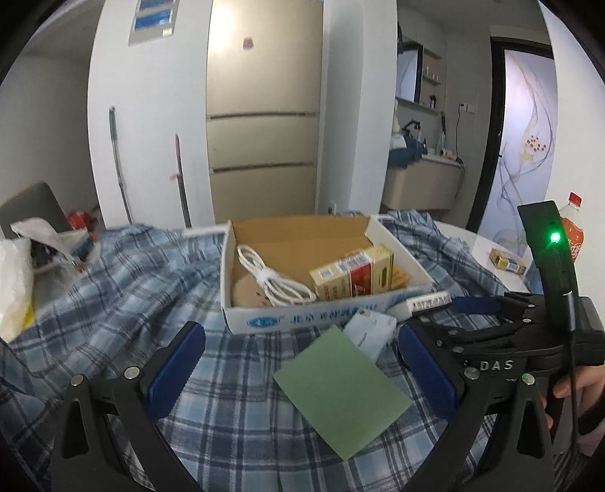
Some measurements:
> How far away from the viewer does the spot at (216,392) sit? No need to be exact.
7 inches.
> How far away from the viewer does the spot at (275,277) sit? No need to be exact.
10 inches.
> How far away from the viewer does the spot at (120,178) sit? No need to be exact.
46 inches.
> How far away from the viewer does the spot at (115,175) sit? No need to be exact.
45 inches.
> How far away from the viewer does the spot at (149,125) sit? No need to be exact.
43 inches.
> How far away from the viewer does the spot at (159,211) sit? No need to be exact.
56 inches.
